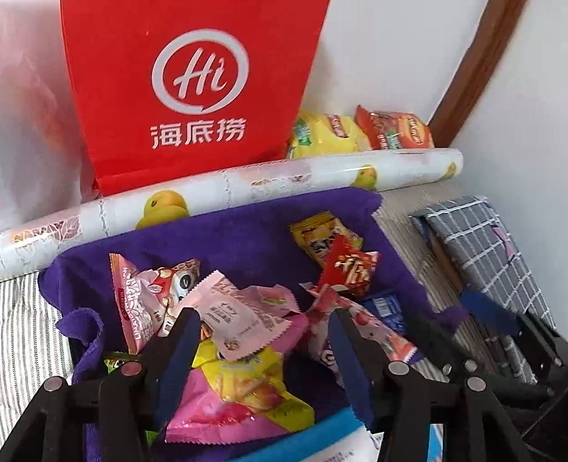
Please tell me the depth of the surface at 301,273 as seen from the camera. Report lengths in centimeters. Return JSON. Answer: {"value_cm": 28.3}
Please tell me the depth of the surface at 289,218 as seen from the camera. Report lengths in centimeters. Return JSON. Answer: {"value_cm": 30.5}
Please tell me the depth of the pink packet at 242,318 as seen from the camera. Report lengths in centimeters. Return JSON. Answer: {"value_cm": 17.9}
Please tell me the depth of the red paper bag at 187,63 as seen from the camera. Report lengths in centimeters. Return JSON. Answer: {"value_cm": 18.9}
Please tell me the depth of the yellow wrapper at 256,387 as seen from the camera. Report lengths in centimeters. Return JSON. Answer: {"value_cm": 15.0}
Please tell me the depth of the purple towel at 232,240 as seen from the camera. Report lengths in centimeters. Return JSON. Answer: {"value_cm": 28.1}
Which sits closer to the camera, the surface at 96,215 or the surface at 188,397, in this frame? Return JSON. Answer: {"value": "surface at 188,397"}
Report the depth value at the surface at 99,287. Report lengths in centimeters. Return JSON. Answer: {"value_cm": 21.1}
